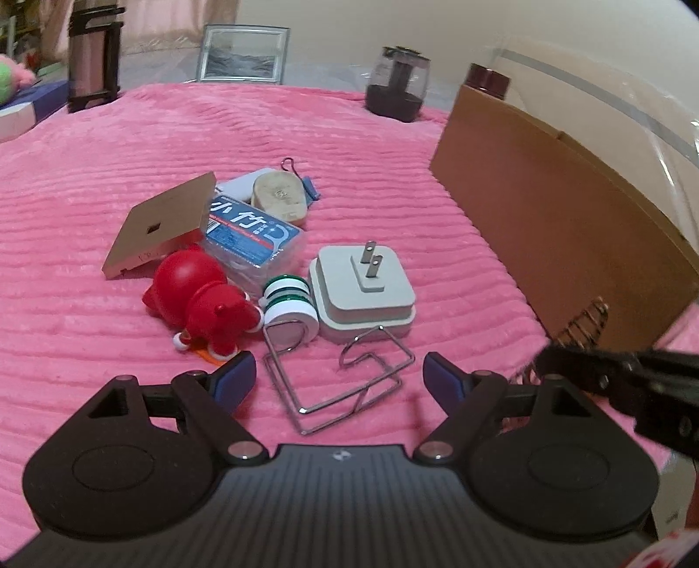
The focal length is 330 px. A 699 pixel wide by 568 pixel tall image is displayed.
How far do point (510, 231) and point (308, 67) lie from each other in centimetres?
111.4

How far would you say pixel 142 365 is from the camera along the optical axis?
0.15 meters

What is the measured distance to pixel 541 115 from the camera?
1.08 metres

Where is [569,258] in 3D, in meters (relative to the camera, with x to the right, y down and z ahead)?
(0.178, -0.014, 0.209)

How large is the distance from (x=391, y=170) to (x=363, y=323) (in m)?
0.26

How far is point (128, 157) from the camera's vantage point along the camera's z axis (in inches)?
12.43

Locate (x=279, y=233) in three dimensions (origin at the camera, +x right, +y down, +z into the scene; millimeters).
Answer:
(-41, -29, 215)

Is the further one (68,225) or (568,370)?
(68,225)

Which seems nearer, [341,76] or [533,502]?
[533,502]

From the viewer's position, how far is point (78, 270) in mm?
186

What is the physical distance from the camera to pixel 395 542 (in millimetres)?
37

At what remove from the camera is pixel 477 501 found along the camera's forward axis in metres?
0.04

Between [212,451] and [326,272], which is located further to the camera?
[326,272]

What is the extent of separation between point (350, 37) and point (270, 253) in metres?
1.36

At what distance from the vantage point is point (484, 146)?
0.984 feet

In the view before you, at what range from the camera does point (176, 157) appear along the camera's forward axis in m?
0.33

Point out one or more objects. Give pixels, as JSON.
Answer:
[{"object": "clear plastic box", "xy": [254, 238]}]

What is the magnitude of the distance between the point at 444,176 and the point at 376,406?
30.4 centimetres
